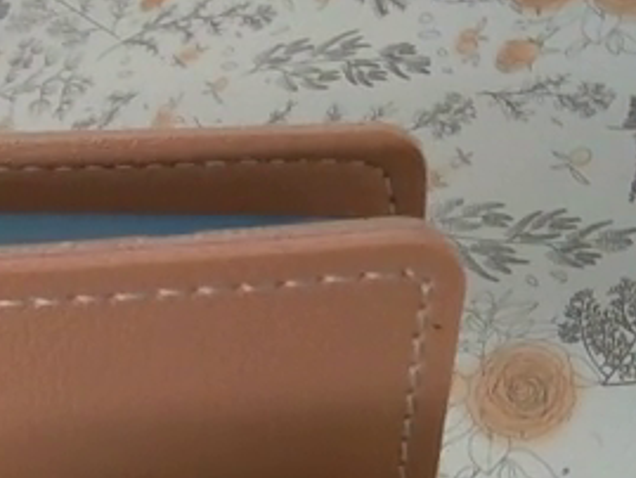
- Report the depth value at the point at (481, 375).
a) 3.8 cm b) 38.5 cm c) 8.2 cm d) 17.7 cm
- b
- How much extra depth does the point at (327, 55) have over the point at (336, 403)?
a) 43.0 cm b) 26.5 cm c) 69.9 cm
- a
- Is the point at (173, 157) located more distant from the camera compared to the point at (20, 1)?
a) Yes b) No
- b
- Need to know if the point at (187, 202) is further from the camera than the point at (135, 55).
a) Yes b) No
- b
